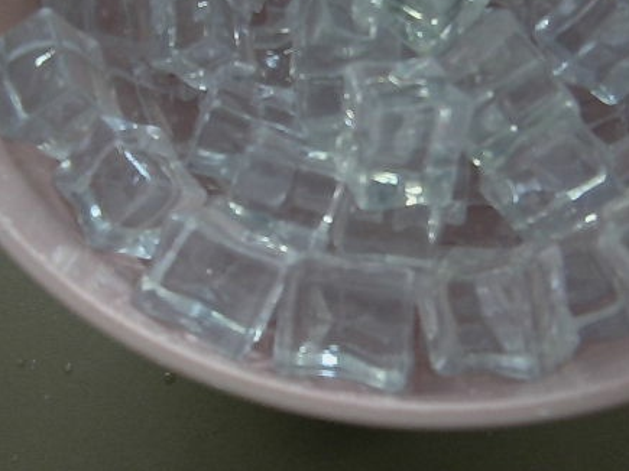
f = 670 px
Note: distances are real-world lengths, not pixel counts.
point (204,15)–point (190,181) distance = 1.9 inches
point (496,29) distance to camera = 5.9 inches
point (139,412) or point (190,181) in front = Point (190,181)
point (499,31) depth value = 5.9 inches
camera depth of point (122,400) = 7.7 inches
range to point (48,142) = 5.7 inches
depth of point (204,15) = 6.6 inches
